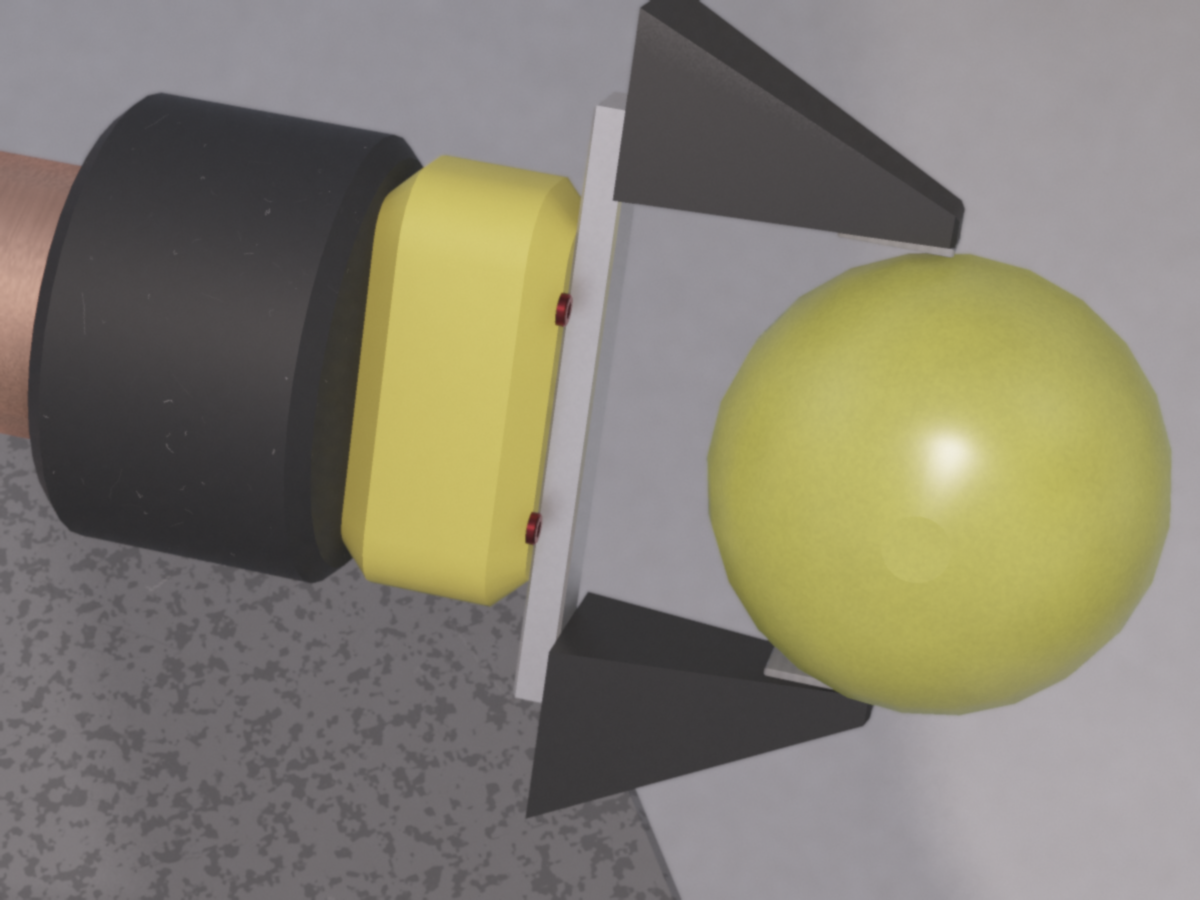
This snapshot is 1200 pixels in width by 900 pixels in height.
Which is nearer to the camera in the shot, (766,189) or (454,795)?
(766,189)

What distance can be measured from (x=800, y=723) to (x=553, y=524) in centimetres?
4.8

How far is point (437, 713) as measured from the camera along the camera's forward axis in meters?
0.564

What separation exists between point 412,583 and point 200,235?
6.3cm

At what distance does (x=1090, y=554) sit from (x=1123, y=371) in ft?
0.090

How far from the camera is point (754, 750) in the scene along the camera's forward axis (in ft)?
1.401

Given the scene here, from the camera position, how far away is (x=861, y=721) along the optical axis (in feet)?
1.394

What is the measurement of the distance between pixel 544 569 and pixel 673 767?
0.036 meters

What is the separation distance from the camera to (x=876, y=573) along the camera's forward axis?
386 millimetres

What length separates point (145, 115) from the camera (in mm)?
419

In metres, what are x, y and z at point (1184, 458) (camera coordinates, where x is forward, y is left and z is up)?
(1.702, -0.351, -0.005)

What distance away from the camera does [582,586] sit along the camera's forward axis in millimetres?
1646

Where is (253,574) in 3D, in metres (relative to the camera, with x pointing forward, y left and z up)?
(0.581, 0.071, -0.026)

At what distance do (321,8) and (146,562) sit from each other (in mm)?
1350

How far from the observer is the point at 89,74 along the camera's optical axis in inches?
73.04

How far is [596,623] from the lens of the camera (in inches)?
17.20

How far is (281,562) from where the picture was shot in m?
0.418

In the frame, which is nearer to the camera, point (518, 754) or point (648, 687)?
point (648, 687)

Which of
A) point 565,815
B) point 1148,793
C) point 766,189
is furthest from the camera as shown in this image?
point 1148,793

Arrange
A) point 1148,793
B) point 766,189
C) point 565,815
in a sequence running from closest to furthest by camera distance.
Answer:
point 766,189 < point 565,815 < point 1148,793

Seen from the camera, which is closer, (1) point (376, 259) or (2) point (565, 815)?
(1) point (376, 259)

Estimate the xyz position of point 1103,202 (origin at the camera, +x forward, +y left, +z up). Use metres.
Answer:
(1.810, -0.322, 0.158)

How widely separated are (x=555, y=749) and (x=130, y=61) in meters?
1.496
